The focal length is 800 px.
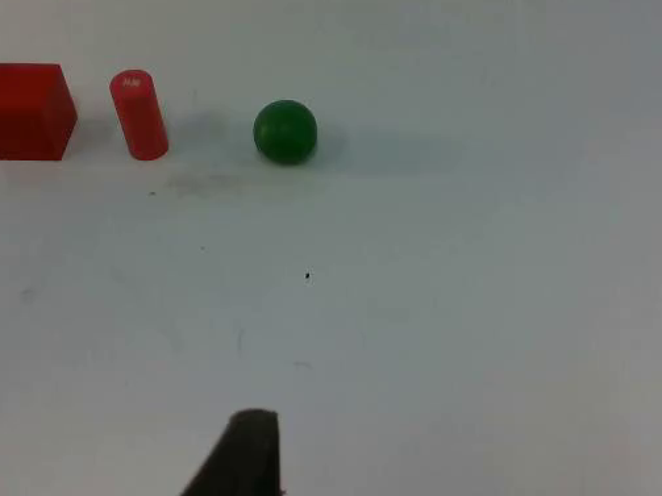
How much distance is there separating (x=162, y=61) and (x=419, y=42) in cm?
20.8

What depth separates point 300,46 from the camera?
65.4cm

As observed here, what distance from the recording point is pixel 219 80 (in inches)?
24.80

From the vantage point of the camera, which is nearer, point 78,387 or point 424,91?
point 78,387

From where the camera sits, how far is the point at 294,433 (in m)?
0.430

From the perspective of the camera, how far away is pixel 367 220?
1.734 feet

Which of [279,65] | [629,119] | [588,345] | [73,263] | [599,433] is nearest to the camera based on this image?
[599,433]

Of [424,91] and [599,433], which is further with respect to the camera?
[424,91]

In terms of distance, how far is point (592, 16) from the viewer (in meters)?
0.667

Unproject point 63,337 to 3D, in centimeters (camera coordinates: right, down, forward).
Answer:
(-15.9, 5.3, 47.5)

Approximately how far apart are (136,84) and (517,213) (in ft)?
0.872

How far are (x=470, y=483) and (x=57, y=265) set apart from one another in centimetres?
28.7

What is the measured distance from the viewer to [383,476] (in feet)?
1.353

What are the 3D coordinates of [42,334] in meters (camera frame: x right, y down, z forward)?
(-0.172, 0.052, 0.477)

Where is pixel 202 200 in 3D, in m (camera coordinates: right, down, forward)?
(-0.088, -0.032, 0.545)

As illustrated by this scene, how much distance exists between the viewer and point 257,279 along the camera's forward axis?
49.9 cm

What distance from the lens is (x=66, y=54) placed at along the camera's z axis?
65.7cm

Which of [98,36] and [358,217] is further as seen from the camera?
[98,36]

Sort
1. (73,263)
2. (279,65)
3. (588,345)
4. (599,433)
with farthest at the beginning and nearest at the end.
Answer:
1. (279,65)
2. (73,263)
3. (588,345)
4. (599,433)

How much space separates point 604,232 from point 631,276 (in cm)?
3.7

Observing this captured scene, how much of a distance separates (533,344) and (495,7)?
338 millimetres

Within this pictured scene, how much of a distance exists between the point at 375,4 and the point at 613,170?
0.850 feet

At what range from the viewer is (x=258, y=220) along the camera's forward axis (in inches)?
20.93
